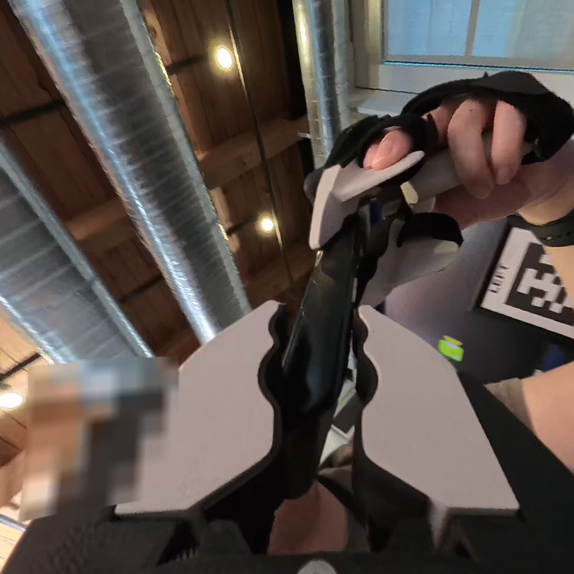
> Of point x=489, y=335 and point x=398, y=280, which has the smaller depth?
point x=398, y=280
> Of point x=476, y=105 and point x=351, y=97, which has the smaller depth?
point x=476, y=105
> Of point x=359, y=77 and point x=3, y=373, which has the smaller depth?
point x=3, y=373
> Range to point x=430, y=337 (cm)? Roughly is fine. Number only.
202
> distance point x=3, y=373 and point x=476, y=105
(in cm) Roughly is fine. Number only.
308
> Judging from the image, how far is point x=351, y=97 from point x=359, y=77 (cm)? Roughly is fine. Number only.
25
